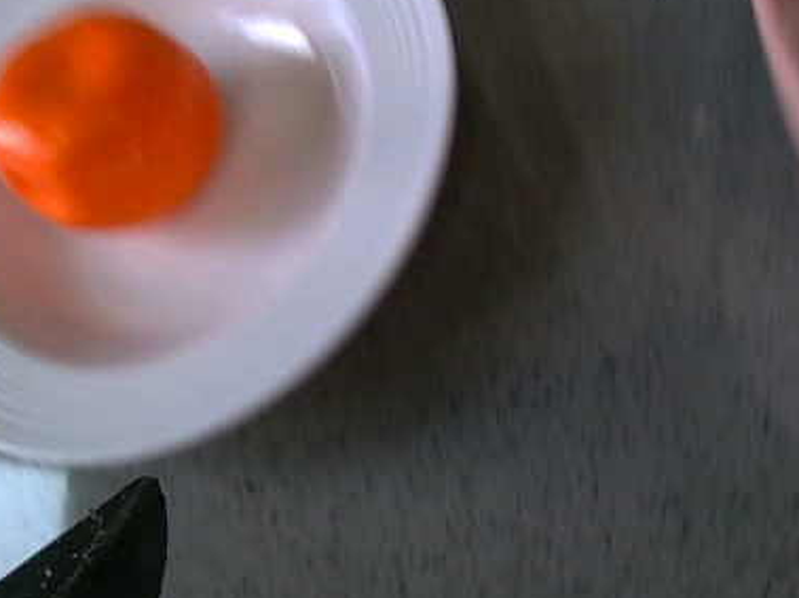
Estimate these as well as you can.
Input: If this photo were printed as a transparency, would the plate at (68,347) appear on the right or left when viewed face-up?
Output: left
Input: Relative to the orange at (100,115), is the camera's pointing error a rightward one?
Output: yes
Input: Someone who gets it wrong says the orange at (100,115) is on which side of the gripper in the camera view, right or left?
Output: right
